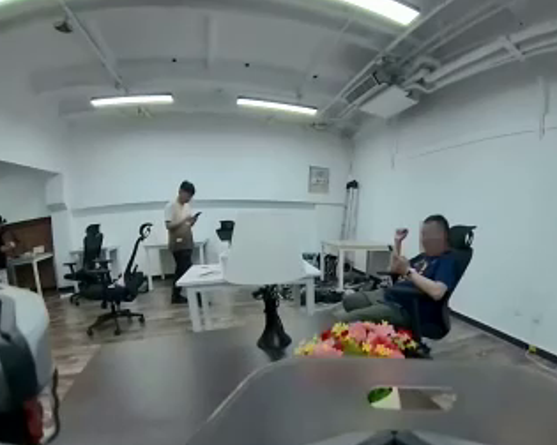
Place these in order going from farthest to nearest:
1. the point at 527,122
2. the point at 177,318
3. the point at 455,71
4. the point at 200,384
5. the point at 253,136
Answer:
1. the point at 253,136
2. the point at 177,318
3. the point at 455,71
4. the point at 527,122
5. the point at 200,384

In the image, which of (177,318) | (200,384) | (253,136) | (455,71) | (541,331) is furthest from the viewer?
(253,136)

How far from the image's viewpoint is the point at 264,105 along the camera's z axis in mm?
4280

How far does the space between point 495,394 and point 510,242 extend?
2.624 metres

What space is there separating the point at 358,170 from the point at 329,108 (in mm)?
1321

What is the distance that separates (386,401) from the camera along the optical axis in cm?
31.5

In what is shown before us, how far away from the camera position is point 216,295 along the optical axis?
417.6cm

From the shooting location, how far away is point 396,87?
3145 mm

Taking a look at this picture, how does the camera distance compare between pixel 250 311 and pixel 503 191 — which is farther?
pixel 250 311

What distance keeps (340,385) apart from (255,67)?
4.863 meters

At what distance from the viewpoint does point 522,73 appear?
189.5 cm

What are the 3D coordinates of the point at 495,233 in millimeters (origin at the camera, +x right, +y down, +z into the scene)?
(2083, -9, 2065)

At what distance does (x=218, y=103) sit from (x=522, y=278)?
17.591 ft

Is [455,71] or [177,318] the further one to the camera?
[177,318]

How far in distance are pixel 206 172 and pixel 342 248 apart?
10.033 ft

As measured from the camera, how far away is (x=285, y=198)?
562.4 centimetres

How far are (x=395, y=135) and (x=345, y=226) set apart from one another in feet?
7.055

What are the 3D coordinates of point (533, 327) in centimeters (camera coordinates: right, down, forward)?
(218.6, 83.4, 147.9)

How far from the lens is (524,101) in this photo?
1869mm

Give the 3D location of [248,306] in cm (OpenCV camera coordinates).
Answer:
(-43.5, 107.1, 357.6)

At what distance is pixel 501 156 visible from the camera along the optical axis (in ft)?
6.904

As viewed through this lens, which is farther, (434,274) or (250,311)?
(250,311)

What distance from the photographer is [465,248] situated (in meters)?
1.390
